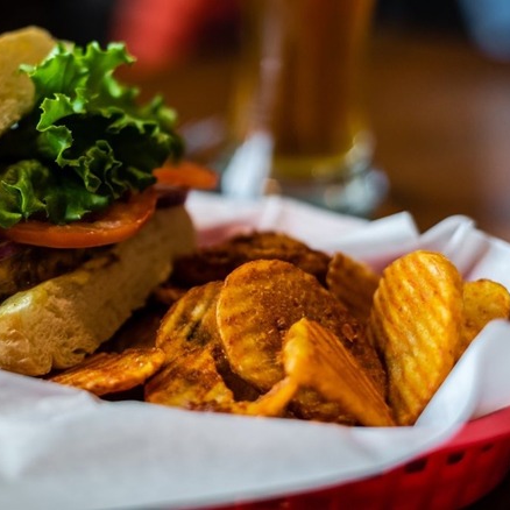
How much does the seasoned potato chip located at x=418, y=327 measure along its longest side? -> 4.8 centimeters.
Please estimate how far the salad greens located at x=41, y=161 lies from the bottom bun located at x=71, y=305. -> 4.8 centimeters.
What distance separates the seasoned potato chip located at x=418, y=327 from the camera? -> 39.9 centimeters.
